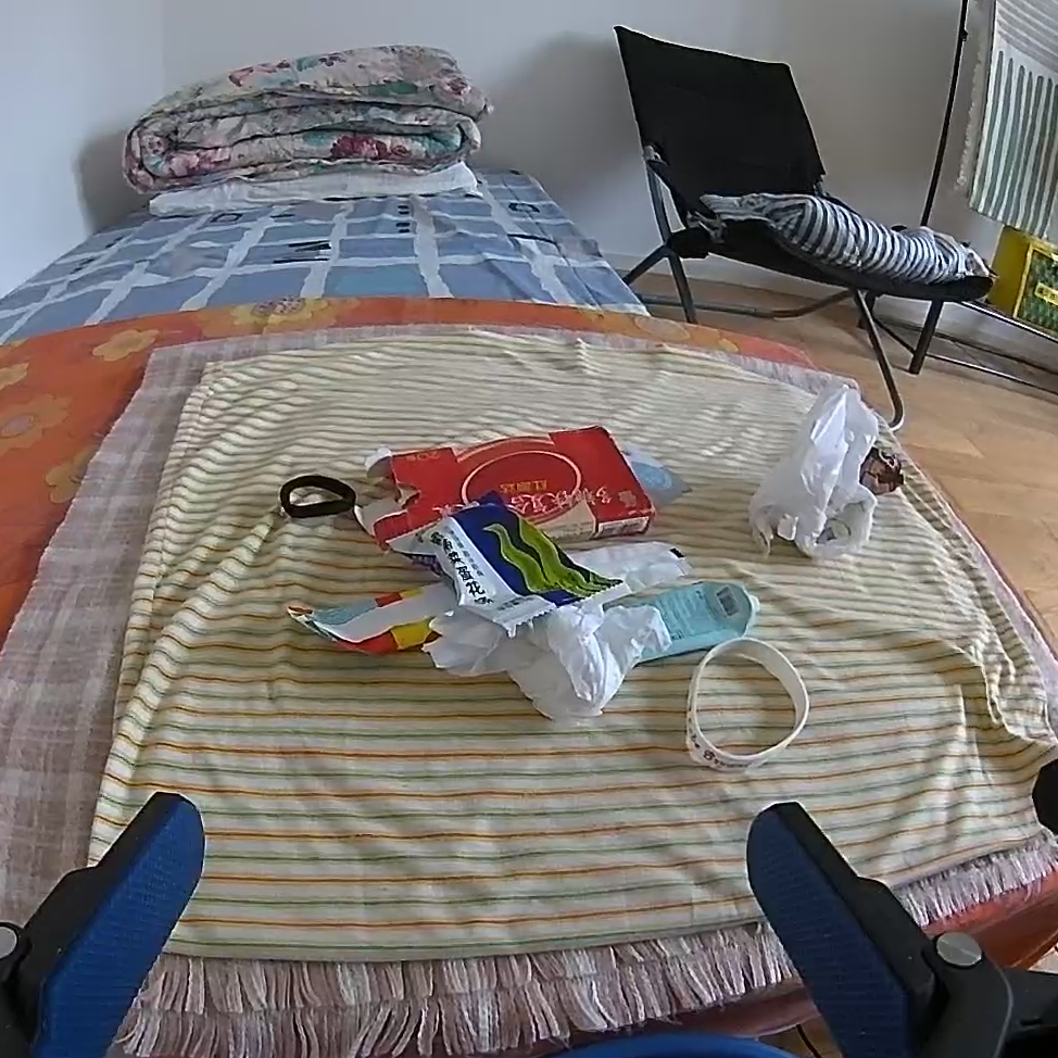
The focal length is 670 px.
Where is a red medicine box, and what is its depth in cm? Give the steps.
Location: (565, 480)
Endpoints: (396, 489), (638, 480)
Span in pixels = √((638 − 396)² + (489 − 480)²) = 242 px
Real span ≈ 13.8 cm
Depth = focal length × real span ÷ span in pixels = 670 × 13.8 ÷ 242 = 38.2 cm
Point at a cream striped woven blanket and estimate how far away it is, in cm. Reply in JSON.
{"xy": [385, 804], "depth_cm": 25.5}
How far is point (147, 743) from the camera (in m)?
0.26
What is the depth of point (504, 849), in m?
0.24
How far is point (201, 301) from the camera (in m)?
0.72
